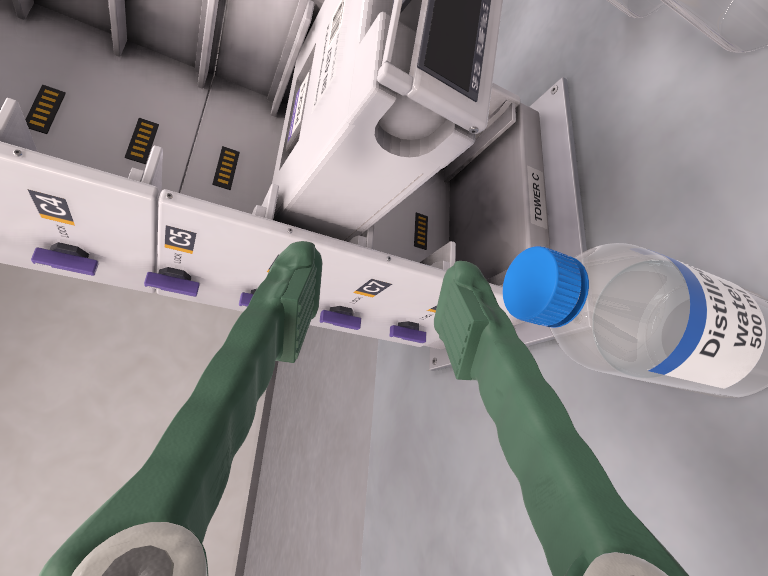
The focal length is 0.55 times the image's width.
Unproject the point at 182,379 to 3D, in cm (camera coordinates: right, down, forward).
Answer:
(-208.1, 94.5, 446.4)

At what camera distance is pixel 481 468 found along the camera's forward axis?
18.26 inches

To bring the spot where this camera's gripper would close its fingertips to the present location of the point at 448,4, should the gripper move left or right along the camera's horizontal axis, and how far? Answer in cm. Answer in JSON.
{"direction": "right", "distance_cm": 3.4}

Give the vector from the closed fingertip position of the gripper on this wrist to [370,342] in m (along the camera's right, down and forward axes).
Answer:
(-0.082, 0.338, 2.513)

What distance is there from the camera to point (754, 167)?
29.2cm

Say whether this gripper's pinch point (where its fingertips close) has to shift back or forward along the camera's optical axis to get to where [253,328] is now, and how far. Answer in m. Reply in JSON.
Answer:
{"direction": "back", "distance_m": 0.055}

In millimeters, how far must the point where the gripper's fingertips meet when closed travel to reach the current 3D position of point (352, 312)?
261

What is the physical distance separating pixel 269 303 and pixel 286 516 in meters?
3.795

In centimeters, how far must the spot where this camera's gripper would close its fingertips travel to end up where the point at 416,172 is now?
11.5

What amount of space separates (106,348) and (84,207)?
4.748 meters

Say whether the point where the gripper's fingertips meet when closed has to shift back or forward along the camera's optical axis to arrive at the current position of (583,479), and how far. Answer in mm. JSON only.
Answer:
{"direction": "back", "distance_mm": 86}

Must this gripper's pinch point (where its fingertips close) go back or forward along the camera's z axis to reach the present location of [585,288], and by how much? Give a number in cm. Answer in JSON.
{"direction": "forward", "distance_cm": 3.0}

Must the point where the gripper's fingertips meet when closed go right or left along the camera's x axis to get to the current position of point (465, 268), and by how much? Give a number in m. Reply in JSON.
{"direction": "right", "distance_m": 0.033}

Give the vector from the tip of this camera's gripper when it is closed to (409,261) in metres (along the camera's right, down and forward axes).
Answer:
(0.022, -0.022, 0.166)

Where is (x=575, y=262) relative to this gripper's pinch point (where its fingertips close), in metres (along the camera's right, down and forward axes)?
(0.095, -0.013, 0.034)

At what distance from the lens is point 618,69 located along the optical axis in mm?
419

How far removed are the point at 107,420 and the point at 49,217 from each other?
4.646 meters

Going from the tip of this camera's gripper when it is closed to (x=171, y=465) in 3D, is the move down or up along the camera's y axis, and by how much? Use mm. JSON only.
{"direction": "down", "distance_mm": 32}

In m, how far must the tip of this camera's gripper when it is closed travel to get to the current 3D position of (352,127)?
0.105

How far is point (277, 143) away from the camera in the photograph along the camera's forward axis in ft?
1.584
